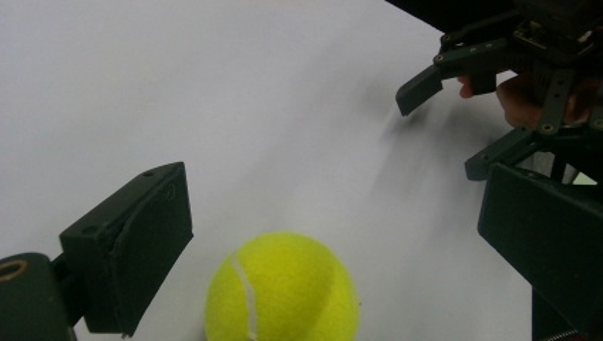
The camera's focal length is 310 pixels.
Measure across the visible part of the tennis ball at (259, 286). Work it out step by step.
Real size ≈ 5.9 cm
Edges: (209, 286), (353, 286)
Apparent size = 353 - 209 = 144 px
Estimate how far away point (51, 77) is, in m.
0.21
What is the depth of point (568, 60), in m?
0.19
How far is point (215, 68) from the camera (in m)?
0.25
